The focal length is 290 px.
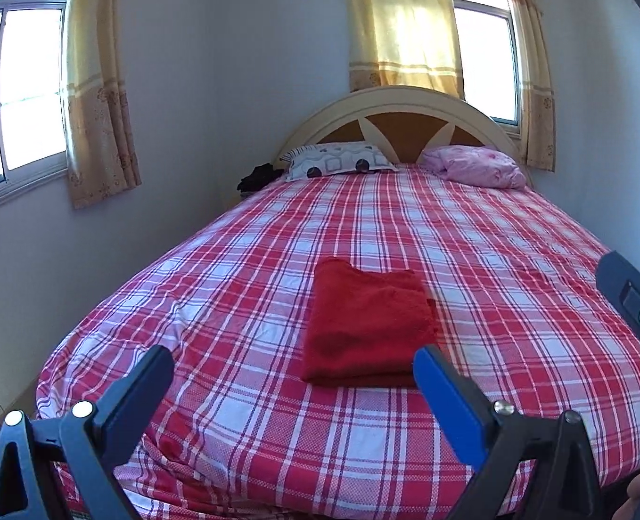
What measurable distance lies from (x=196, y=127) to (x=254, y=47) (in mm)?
776

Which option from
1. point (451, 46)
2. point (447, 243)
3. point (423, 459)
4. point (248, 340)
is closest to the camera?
point (423, 459)

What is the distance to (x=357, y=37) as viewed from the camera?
1.514 metres

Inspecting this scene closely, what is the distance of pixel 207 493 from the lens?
0.224m

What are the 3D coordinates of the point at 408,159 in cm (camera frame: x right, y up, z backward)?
(61.7, 68.0, -182.5)

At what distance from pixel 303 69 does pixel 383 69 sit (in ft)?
1.865

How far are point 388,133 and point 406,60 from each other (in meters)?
0.563

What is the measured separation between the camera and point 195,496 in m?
0.216

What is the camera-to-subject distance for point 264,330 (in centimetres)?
44.5

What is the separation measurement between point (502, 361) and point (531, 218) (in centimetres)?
85.9

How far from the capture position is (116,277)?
1231mm

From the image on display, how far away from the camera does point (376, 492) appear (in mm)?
220

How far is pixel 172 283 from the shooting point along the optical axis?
1.879ft

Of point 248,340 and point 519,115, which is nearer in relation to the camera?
point 248,340

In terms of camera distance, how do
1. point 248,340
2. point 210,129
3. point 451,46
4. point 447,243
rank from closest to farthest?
point 248,340 → point 447,243 → point 451,46 → point 210,129

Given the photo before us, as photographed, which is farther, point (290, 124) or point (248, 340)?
point (290, 124)

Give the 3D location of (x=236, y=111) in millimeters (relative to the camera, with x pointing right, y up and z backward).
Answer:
(-622, 1150, -1946)

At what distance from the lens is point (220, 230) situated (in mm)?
843

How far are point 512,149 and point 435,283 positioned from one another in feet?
5.681

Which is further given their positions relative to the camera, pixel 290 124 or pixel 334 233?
pixel 290 124

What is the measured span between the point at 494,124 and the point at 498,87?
14.43 inches

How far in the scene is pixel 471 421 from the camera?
66mm

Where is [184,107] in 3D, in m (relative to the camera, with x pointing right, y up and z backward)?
(-0.898, 1.051, -1.598)
